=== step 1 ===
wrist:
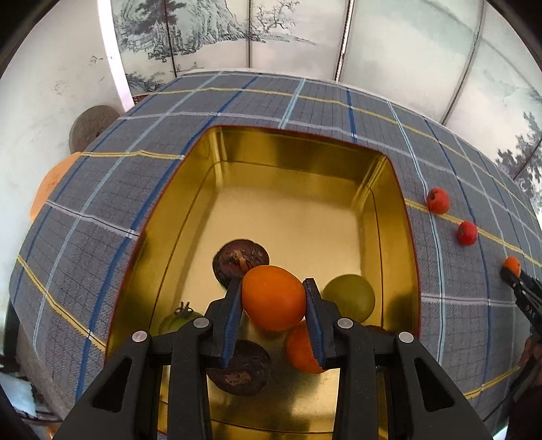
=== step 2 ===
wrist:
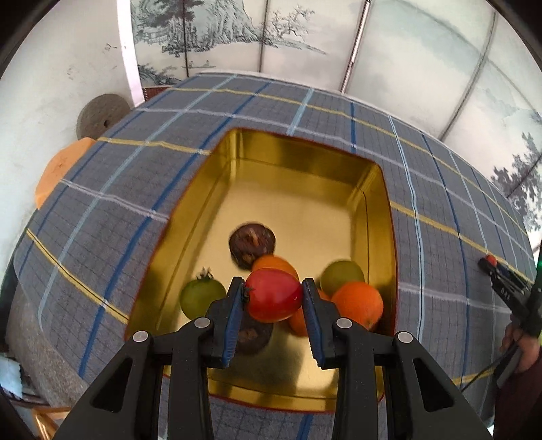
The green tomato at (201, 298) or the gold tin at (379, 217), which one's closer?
The green tomato is closer.
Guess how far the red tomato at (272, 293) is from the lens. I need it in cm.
10.3cm, roughly.
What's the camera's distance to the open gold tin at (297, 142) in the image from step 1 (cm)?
About 18.1cm from the camera.
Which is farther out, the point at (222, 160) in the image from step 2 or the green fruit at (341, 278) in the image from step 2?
The point at (222, 160) in the image from step 2 is further.
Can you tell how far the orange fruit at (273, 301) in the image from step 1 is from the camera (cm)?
It's about 10.1cm away.
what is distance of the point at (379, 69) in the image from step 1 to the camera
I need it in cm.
Looks like 53.2cm.
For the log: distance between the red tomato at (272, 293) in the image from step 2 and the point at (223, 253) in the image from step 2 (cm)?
The distance is about 9.5cm.
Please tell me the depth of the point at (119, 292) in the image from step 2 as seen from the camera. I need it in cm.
The depth is 15.3cm.
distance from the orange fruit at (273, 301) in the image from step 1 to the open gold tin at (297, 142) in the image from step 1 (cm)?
I'd say 14.4cm.
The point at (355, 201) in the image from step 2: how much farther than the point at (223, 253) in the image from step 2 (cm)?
4.9cm farther.
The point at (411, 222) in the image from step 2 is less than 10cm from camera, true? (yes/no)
No
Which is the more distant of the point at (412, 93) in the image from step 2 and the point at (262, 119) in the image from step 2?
The more distant is the point at (412, 93) in the image from step 2.
